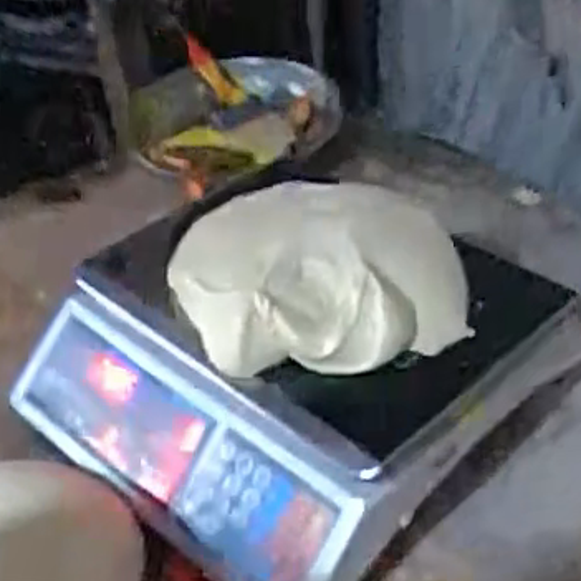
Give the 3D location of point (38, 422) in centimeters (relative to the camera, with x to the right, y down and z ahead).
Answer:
(-19.5, 10.2, 76.9)

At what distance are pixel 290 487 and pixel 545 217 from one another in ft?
1.642

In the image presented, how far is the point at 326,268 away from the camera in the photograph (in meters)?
0.665

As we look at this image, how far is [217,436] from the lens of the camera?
0.685m

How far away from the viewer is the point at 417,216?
28.27 inches

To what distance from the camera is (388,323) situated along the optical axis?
2.182 feet

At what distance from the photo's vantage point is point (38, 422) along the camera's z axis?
2.523ft

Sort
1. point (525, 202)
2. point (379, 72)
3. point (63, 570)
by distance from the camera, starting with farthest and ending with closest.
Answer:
1. point (379, 72)
2. point (525, 202)
3. point (63, 570)

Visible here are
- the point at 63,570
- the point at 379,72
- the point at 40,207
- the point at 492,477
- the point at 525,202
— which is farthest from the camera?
the point at 379,72

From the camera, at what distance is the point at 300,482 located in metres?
0.629

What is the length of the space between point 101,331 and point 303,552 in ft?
0.796

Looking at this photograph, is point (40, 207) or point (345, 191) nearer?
point (345, 191)

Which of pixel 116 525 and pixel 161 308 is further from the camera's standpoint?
pixel 161 308

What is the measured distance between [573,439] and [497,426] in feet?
0.276

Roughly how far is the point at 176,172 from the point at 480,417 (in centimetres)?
47.5

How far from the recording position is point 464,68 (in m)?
1.758

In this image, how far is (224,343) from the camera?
0.686 meters

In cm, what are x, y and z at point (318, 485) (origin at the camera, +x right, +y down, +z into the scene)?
(1.8, 12.3, 62.3)

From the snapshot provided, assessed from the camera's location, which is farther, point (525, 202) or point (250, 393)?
point (525, 202)

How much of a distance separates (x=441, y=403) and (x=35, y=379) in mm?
328

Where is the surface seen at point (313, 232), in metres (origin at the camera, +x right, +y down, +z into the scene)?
(0.016, -0.041, 0.687)

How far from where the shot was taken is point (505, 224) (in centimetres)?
100.0
